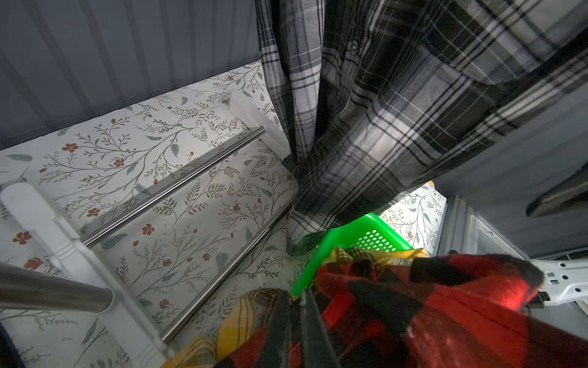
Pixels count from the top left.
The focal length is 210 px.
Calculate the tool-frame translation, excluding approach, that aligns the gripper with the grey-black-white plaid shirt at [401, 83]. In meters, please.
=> 0.081 m right / 0.081 m up
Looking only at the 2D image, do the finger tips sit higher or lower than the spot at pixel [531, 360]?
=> Higher
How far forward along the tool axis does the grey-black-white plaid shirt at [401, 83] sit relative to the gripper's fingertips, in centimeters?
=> Approximately 10.9 cm
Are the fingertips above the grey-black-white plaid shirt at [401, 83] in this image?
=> No
